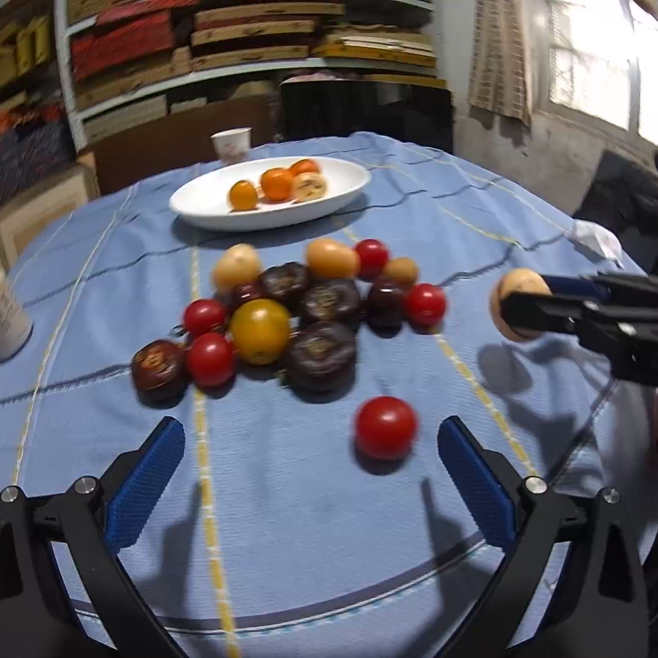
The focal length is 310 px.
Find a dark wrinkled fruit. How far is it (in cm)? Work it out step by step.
Position in the image: (321, 355)
Opposite edges: (284, 357), (356, 357)
Apparent size = 356 - 284 = 72 px
Physical size ≈ 3.9 cm
Distance from the camera = focal length * physical size / apparent size = 310 * 3.9 / 72 = 16.8 cm
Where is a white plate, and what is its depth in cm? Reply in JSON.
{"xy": [201, 202], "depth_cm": 37.4}
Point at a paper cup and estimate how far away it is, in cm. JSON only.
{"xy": [232, 145], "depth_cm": 48.6}
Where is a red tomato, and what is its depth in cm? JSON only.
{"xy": [386, 423], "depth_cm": 12.5}
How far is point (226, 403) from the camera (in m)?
0.169
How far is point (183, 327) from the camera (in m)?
0.196
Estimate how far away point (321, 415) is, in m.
0.161
